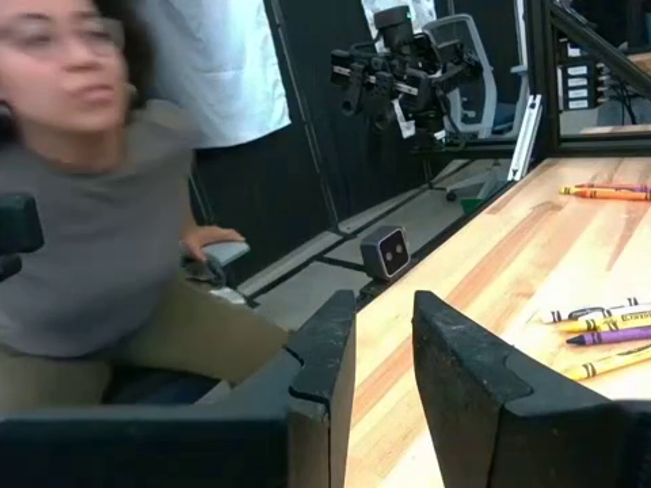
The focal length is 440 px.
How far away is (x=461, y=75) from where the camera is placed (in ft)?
2.527

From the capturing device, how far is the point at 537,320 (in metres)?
0.343

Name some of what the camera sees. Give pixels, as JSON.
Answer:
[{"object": "seated person", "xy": [80, 216]}]

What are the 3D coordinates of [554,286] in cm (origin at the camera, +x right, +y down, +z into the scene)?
(20.0, 3.7, 37.4)

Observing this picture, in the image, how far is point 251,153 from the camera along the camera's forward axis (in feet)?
6.895

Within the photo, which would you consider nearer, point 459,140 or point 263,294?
point 459,140

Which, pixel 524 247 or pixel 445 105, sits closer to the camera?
pixel 524 247

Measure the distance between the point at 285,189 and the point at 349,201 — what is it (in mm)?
441

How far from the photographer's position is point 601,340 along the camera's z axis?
309 mm

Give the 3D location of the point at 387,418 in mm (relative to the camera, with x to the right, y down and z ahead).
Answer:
(43, 120, 301)

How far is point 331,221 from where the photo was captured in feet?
8.152

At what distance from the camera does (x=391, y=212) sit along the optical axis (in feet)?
9.126

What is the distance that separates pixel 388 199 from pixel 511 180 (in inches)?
83.16

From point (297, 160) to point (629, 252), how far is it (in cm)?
199.3

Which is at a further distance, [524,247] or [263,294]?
[263,294]

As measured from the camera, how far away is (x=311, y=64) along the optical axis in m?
2.240

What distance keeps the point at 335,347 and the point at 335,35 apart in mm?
2502

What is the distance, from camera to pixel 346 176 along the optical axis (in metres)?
2.508
